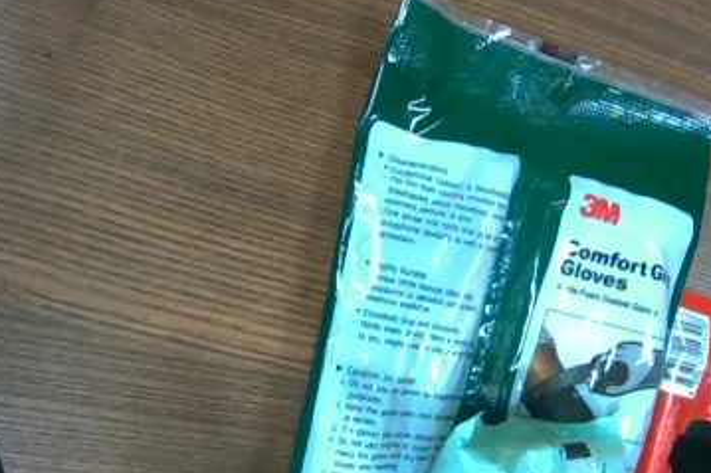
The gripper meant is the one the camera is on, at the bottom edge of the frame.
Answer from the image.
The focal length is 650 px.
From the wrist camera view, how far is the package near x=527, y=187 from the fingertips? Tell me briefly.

About 14.1 cm from the package near x=527, y=187.

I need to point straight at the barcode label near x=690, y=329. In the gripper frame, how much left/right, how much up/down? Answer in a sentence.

The gripper should go 13.1 cm right and 6.4 cm down.

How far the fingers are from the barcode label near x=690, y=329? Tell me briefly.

19.4 cm, roughly.

